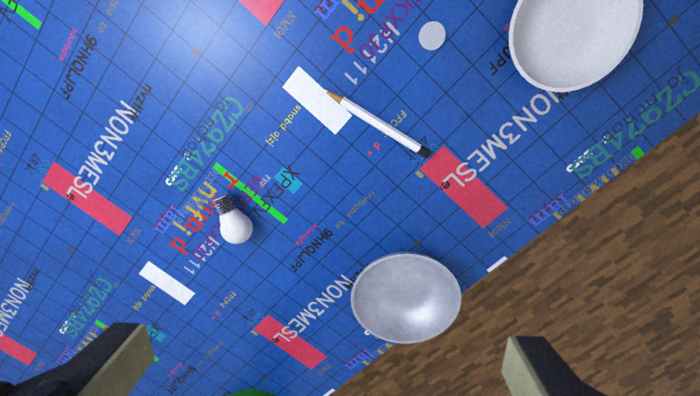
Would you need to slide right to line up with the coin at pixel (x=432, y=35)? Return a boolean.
true
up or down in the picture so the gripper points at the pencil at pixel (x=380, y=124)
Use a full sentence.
It has to go up to point at the pencil at pixel (x=380, y=124).
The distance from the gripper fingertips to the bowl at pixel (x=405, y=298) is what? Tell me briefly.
The bowl at pixel (x=405, y=298) is 279mm away.
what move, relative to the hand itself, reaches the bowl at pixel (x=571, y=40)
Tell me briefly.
Approximately 174mm right, 101mm up and 218mm forward.
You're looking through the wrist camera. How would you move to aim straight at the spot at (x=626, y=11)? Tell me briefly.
201mm right and 119mm up.
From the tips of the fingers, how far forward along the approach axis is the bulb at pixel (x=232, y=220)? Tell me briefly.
About 208mm, forward only.
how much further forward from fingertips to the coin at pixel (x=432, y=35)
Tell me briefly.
223mm.
